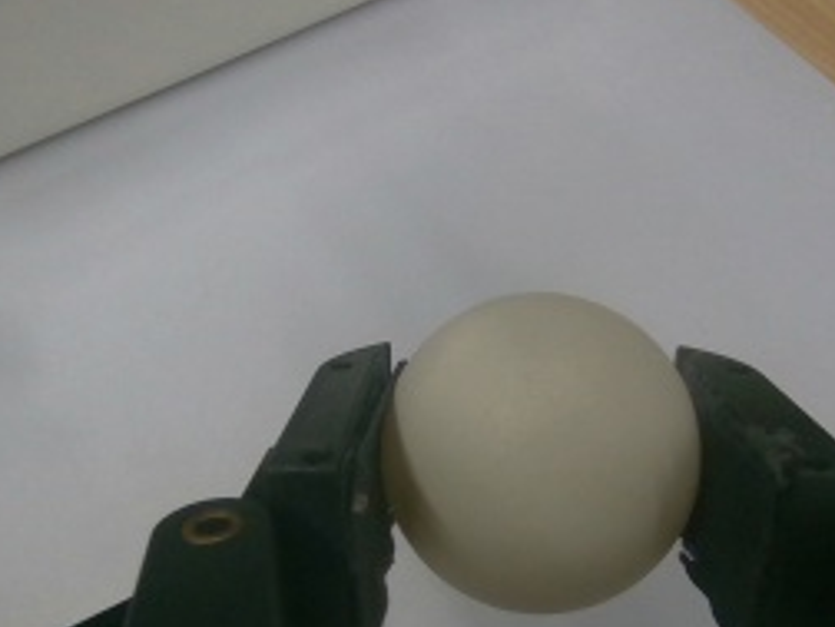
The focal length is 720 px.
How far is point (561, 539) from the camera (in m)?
0.08
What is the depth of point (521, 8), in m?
0.34
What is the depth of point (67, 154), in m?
0.28
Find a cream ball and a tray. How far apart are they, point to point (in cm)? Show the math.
Cream ball: pixel (538, 452), depth ~ 8.0 cm
Tray: pixel (8, 71), depth ~ 24.8 cm
Gap across the image ~ 19.9 cm
Depth gap = 24.8 - 8.0 = 16.8 cm
Distance = sqrt(gap across the image**2 + depth gap**2) = sqrt(19.9**2 + 16.8**2) = 26.0 cm
